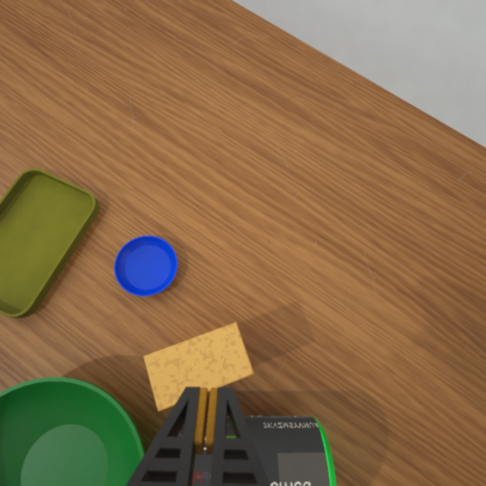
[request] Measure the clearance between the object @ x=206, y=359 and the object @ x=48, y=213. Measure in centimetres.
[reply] 12
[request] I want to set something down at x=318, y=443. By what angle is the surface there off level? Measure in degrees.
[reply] 45
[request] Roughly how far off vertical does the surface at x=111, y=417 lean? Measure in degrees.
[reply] 50
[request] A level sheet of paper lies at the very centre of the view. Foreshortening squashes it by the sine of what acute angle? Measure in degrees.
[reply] 72
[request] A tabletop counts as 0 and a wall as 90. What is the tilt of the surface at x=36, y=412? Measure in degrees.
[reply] 35
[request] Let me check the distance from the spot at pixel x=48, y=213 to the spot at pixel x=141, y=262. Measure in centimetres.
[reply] 10
